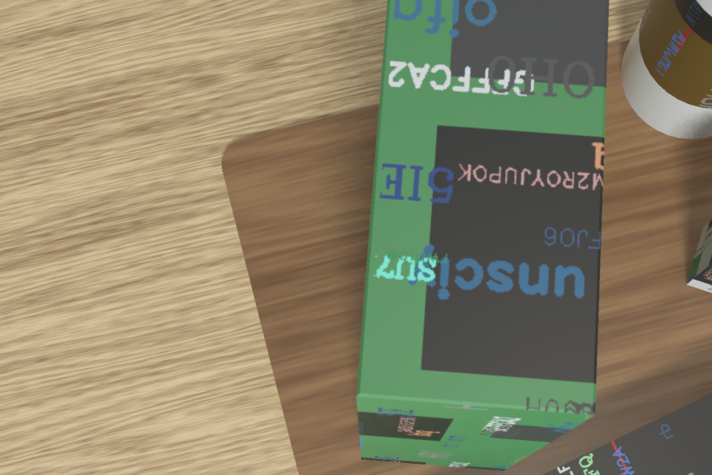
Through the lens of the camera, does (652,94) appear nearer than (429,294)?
No

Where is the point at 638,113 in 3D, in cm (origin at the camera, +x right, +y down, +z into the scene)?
(12.6, -5.5, 57.0)

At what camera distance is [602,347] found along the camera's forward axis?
0.547 m

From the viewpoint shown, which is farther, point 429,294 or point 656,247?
point 656,247

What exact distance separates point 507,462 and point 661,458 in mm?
74

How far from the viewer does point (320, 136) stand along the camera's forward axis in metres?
0.571

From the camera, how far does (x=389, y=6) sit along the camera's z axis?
1.133 feet

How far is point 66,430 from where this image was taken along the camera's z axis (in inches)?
21.34

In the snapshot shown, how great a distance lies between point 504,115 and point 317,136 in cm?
24.0

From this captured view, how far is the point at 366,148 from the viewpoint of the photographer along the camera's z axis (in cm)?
56.9

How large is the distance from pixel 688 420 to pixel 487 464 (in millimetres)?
87

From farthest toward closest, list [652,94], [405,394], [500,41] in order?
[652,94] > [500,41] > [405,394]

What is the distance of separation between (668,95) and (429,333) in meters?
0.252

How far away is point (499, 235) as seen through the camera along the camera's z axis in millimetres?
329

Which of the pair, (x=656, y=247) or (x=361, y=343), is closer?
(x=361, y=343)

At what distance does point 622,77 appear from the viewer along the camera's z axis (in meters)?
0.573

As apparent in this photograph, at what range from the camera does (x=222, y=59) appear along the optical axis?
0.581 meters

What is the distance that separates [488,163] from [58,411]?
0.919 ft

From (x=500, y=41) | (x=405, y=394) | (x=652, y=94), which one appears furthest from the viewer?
(x=652, y=94)

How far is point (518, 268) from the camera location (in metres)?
0.327

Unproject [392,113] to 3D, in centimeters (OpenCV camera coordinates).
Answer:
(1.0, -3.3, 33.8)

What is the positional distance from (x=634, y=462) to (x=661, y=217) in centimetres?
11.0

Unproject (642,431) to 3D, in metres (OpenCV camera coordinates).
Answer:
(0.117, 0.079, 0.521)
